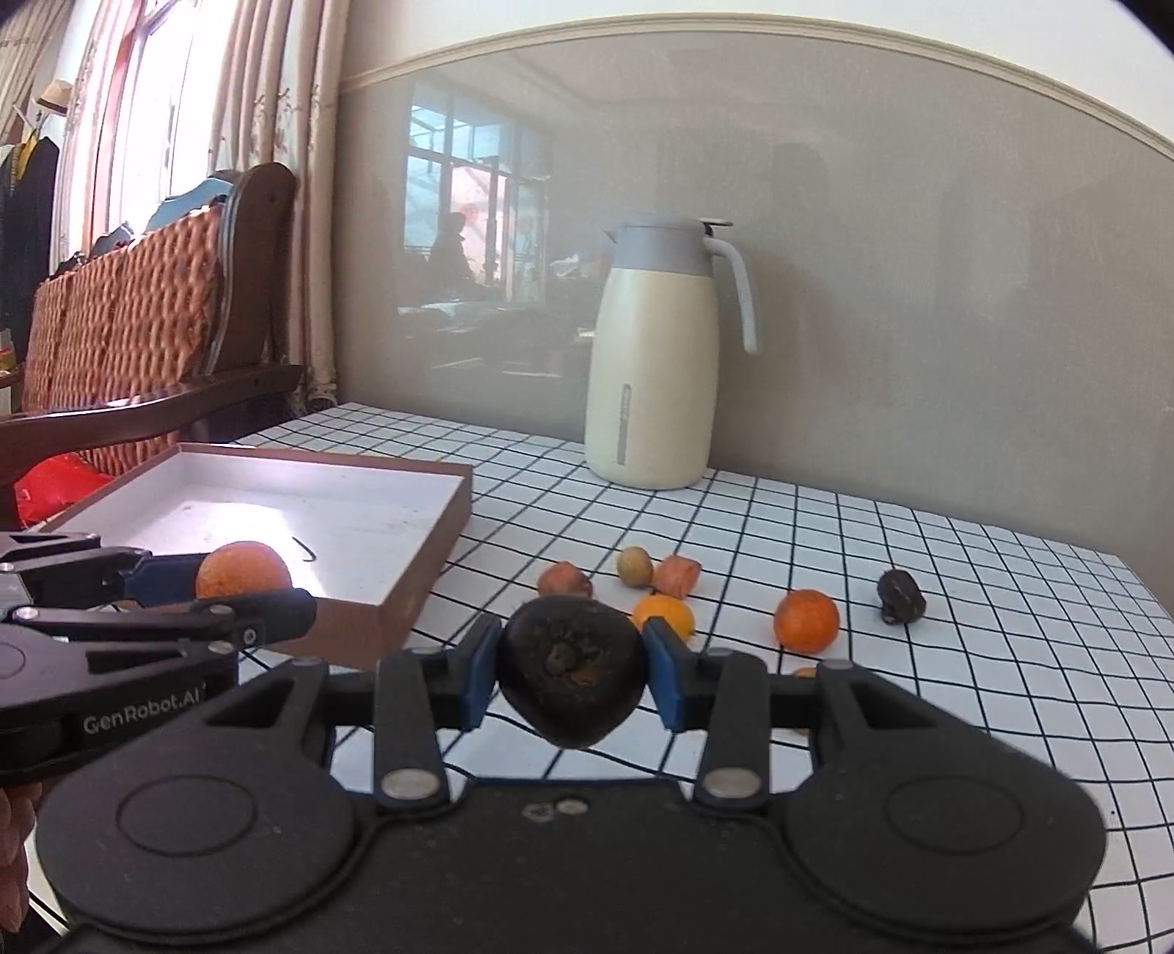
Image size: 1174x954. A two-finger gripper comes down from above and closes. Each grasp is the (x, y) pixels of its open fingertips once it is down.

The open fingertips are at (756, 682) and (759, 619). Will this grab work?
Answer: No

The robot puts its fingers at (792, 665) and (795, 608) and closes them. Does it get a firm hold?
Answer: Yes

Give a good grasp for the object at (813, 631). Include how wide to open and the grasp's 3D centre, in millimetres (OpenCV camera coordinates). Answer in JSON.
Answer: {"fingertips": [[758, 613], [849, 655]], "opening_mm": 68, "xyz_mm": [144, 85, 316]}

